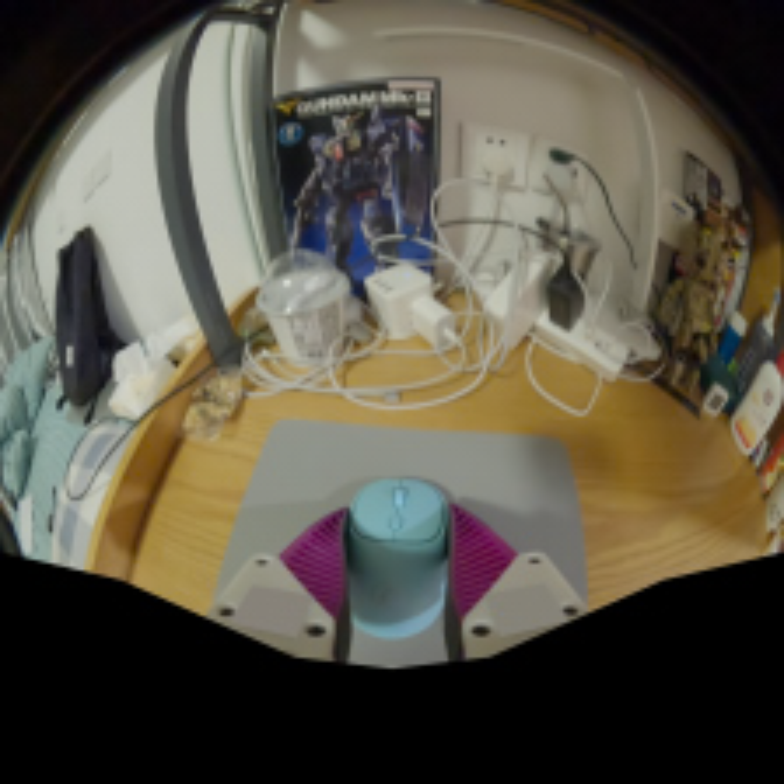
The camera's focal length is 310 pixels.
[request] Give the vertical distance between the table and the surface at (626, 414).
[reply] around 0 mm
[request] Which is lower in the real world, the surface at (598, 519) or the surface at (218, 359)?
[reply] the surface at (598, 519)
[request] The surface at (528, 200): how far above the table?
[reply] around 148 mm
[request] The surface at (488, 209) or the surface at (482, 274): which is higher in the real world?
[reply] the surface at (488, 209)
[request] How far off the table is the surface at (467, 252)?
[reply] around 55 mm
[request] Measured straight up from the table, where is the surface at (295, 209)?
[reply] around 141 mm
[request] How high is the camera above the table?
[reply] around 213 mm
